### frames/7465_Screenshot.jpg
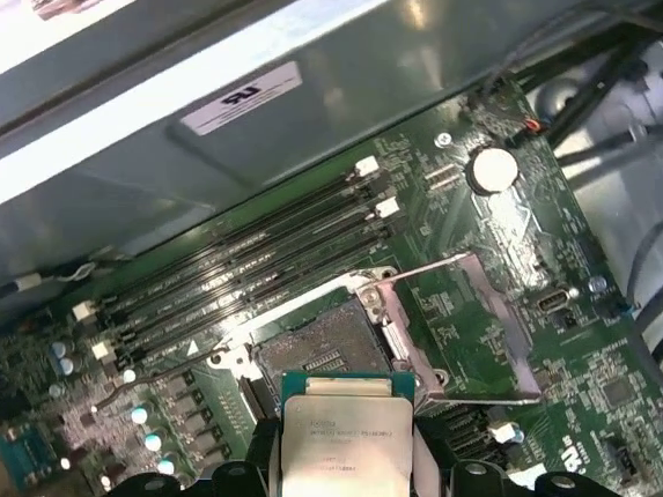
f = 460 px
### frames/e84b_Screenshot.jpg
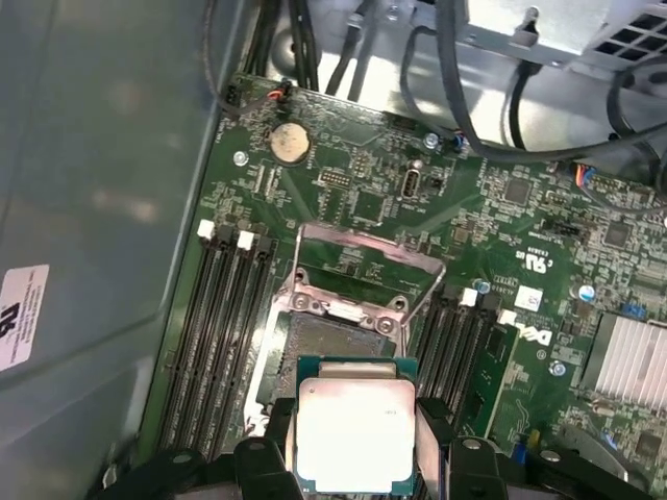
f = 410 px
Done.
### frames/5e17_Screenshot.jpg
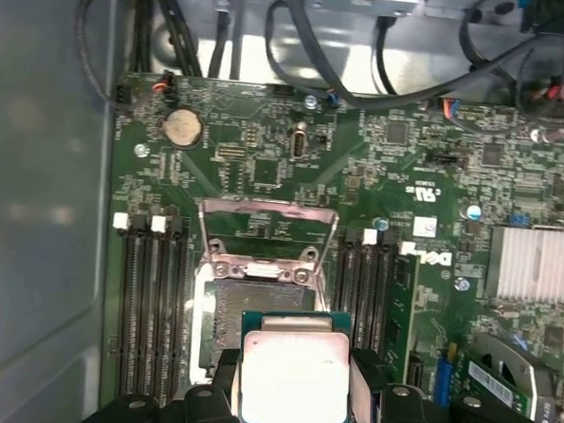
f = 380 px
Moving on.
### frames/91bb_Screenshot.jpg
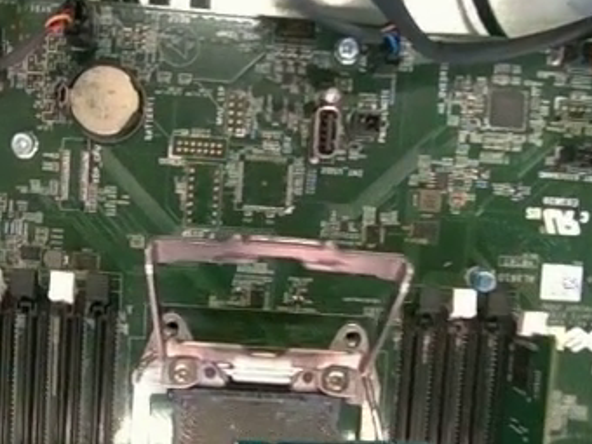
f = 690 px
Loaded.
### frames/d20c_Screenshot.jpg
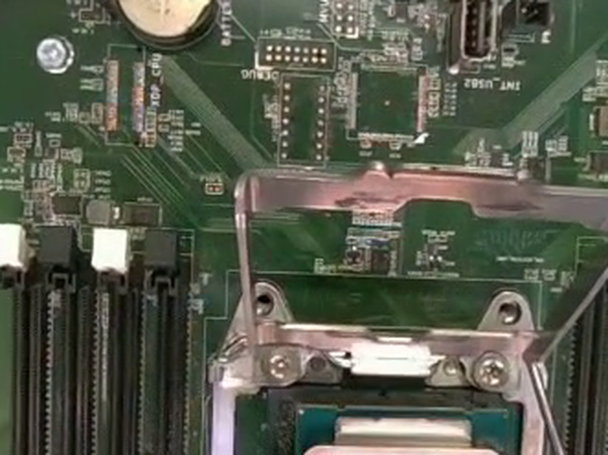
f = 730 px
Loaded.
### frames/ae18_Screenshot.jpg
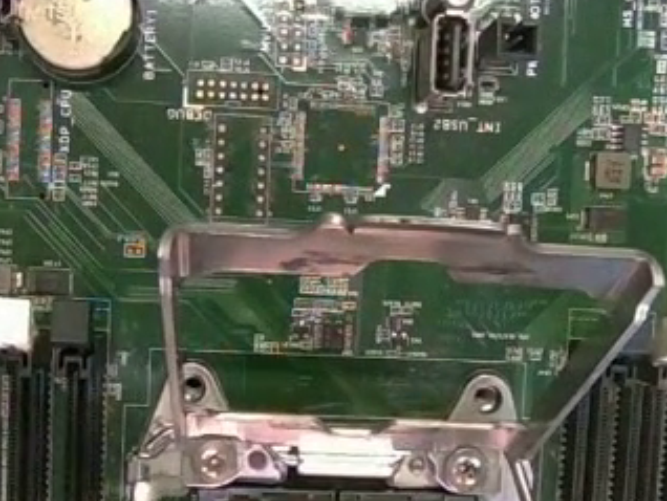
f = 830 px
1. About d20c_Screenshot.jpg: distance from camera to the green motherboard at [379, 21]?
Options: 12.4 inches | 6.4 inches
6.4 inches
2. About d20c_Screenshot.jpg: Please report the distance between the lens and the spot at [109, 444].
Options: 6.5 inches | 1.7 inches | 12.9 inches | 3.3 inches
6.5 inches
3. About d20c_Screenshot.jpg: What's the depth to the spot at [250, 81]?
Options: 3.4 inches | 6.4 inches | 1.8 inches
6.4 inches
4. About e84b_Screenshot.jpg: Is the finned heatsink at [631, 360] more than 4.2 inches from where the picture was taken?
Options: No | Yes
Yes
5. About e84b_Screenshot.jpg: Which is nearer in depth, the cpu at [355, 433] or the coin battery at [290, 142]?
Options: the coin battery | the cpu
the cpu
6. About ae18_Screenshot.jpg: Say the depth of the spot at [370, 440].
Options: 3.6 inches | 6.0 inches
6.0 inches
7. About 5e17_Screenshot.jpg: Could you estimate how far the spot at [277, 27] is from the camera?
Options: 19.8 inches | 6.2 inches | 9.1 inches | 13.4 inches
9.1 inches
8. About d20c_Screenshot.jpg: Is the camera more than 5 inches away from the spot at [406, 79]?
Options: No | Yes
Yes
